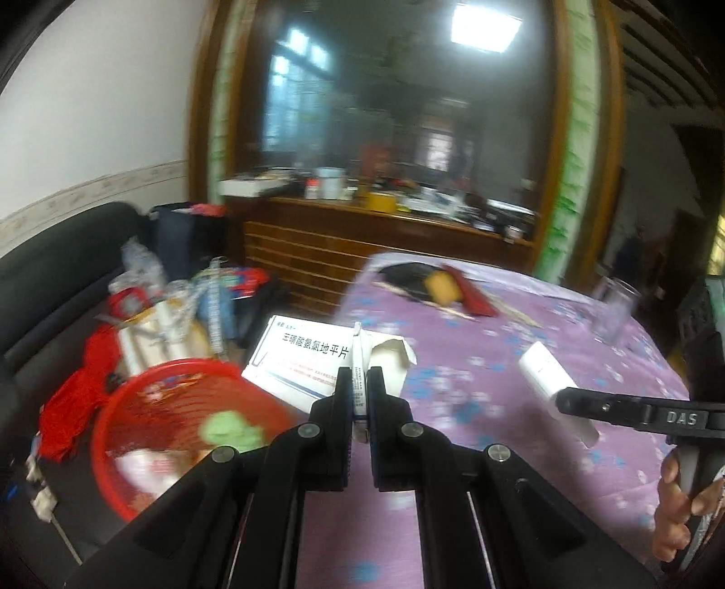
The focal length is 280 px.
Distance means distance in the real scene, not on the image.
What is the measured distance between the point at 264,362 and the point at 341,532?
16.2 centimetres

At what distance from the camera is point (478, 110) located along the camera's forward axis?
77.3 centimetres

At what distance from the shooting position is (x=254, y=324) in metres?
0.877

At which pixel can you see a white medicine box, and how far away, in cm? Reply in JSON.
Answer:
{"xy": [301, 357], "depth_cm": 15.2}

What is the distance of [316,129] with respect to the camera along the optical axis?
0.967 metres

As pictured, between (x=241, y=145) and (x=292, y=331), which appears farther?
(x=241, y=145)

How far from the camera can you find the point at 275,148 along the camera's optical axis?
1.059m

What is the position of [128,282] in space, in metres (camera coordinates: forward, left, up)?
(0.678, 0.760, 0.067)

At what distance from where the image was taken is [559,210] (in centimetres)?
85.8

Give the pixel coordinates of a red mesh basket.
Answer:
[135, 407]

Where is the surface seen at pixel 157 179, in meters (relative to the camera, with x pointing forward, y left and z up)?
(1.029, 1.028, 0.624)

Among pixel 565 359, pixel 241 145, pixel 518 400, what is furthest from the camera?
pixel 241 145

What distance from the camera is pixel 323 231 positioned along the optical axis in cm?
94.3

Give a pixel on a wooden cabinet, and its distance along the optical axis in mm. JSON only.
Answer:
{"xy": [362, 236], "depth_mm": 909}

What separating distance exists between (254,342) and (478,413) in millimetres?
754

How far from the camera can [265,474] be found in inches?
2.37

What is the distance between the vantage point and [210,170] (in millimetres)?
1107

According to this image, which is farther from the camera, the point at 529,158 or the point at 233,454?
the point at 529,158

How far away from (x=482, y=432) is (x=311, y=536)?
0.723 feet

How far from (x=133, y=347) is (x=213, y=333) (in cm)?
25.4

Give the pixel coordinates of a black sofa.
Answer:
(54, 281)

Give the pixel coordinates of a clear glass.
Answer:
(616,312)
